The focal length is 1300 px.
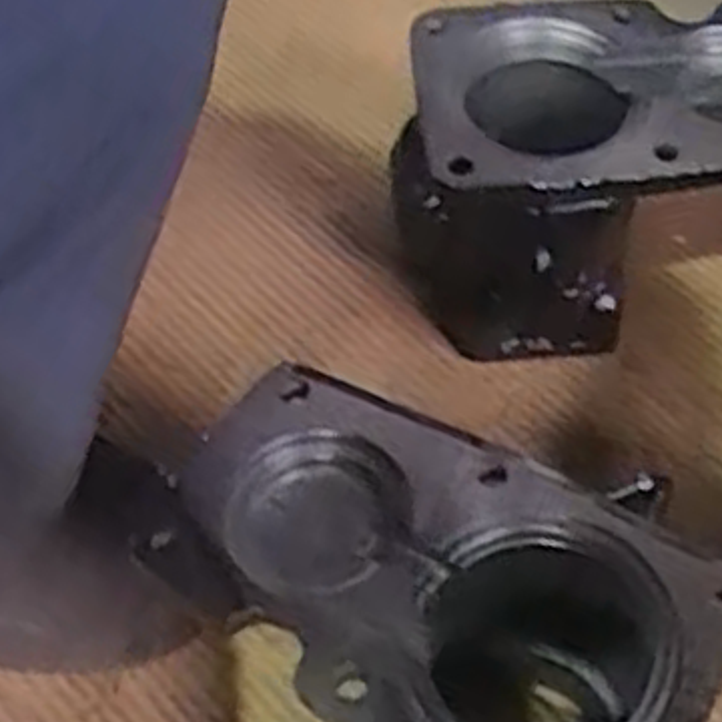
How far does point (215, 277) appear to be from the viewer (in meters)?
0.658

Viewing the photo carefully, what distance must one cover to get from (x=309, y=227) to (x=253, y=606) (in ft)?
0.953

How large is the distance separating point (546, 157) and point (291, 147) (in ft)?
0.713

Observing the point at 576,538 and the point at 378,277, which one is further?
the point at 378,277

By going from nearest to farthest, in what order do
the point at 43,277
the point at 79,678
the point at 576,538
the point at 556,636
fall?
1. the point at 43,277
2. the point at 576,538
3. the point at 556,636
4. the point at 79,678

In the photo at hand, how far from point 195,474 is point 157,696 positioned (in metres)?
0.136

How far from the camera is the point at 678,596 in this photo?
0.415 m

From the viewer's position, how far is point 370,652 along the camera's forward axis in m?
0.407

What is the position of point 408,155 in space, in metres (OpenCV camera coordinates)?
(0.021, -0.093, 0.586)

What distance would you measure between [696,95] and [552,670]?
0.253 m

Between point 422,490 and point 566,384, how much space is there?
201 millimetres

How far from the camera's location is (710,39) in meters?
0.558

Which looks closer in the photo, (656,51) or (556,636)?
(556,636)

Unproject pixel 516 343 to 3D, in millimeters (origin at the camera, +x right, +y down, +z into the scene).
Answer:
(74, -8, 615)

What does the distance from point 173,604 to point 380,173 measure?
270mm

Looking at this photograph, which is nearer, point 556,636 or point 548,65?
point 556,636

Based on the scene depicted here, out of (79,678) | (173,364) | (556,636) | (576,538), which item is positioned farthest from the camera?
(173,364)

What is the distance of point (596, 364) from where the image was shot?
0.620 meters

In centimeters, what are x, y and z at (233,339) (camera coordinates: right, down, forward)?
(-6.2, -1.0, 63.7)

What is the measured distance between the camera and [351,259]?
654 millimetres

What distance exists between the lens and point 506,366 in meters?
0.620

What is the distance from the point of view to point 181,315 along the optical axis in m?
0.647

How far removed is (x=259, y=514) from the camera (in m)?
0.448
